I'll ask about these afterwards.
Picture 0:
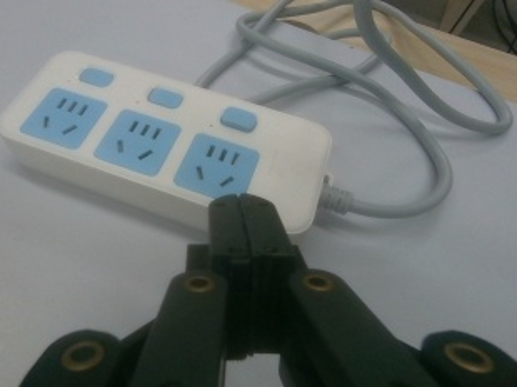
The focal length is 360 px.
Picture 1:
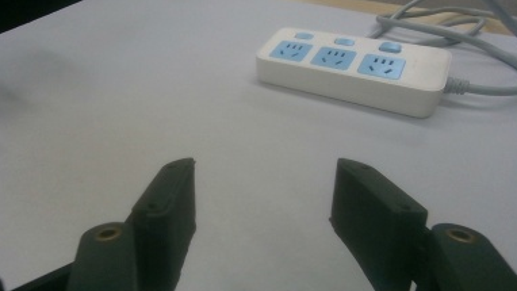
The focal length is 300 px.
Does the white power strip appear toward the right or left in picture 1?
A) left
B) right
B
